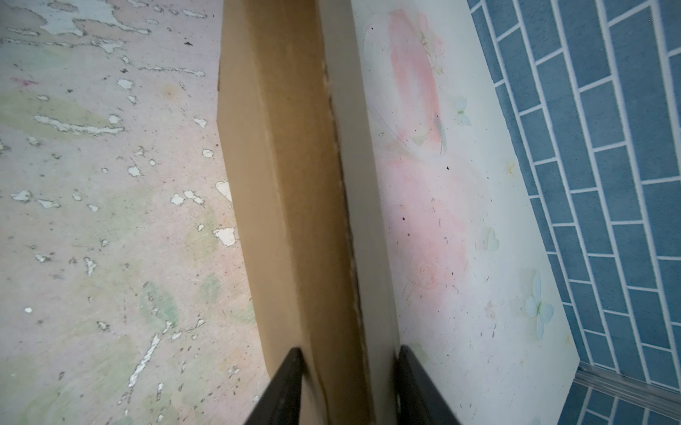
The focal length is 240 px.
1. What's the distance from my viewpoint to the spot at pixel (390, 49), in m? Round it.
0.30 m.
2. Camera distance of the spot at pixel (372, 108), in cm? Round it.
28 cm.
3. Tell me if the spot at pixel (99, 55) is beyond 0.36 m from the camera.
No.
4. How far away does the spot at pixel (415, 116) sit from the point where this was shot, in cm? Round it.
32 cm.
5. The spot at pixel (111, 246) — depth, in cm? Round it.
16 cm.
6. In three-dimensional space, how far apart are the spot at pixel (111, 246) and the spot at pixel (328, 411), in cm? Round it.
18 cm.
